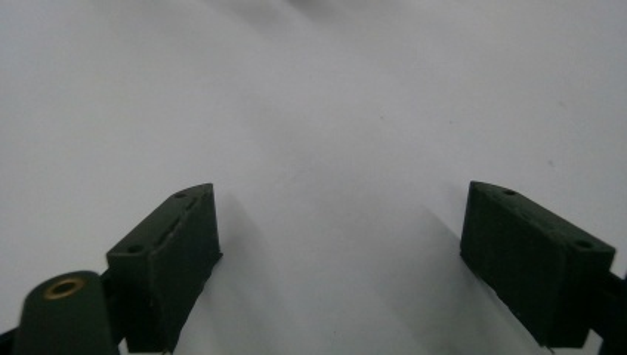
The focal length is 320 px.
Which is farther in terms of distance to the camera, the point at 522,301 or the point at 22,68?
the point at 22,68

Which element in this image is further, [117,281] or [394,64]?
[394,64]

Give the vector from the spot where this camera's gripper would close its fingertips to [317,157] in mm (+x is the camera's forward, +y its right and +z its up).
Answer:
(17, -7, 14)

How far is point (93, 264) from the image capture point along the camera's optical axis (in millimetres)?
115

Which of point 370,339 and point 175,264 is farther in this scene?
point 370,339

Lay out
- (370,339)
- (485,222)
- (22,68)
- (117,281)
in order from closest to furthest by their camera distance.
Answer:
(117,281)
(485,222)
(370,339)
(22,68)

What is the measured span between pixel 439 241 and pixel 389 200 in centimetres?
2.3

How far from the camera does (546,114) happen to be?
13.8 centimetres

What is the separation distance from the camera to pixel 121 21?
0.154 metres

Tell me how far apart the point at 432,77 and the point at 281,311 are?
0.115 m

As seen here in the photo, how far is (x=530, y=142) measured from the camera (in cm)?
13.1

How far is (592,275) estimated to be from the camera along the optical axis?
0.061m

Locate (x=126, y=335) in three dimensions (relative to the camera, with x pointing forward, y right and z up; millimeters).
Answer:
(65, -38, -32)

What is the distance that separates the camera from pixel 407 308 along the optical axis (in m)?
0.107

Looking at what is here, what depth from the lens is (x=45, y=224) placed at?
12.1 centimetres

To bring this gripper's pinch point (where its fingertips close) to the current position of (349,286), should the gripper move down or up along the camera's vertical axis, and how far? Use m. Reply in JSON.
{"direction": "down", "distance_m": 0.031}

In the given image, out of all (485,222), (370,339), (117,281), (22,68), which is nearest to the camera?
(117,281)

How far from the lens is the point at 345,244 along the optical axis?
0.116 m

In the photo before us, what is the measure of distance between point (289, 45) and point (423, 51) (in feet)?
0.207

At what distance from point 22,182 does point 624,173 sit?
0.238 meters

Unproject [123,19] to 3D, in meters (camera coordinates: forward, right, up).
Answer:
(0.155, -0.092, 0.076)

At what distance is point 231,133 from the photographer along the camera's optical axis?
5.27 inches

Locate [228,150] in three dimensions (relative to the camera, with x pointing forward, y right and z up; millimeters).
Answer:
(131, -34, 11)

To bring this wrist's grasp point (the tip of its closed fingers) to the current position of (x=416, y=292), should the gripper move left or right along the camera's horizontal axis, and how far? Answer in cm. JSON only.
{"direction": "right", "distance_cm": 2.6}

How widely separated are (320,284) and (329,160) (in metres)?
0.047

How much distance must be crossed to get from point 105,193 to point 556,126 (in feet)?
0.613

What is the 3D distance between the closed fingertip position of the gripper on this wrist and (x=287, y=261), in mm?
29
